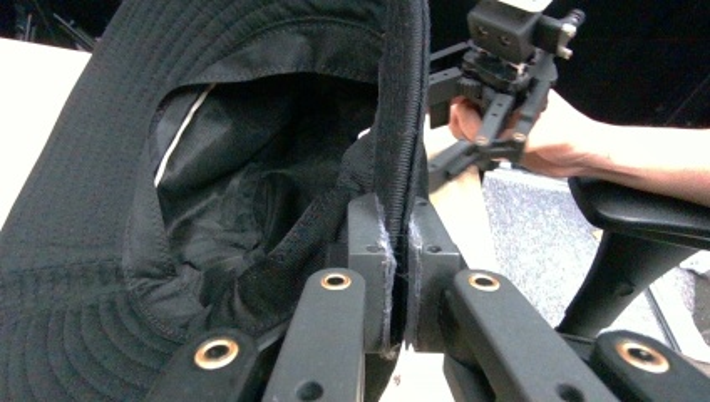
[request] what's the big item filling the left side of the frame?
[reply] It's a fabric bucket hat, seen with its inside showing.
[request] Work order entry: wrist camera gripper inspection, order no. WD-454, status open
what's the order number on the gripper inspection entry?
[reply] The order number is WD-454.
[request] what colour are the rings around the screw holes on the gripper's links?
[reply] Gold or copper-coloured
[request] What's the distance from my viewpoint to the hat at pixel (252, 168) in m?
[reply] 0.285 metres from the camera.
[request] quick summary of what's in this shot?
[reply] A gripper in the foreground pinches the brim of a black bucket hat over a white surface, while a person's hand holds another gripper device behind it.
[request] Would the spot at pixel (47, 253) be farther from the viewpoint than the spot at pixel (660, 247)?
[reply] no
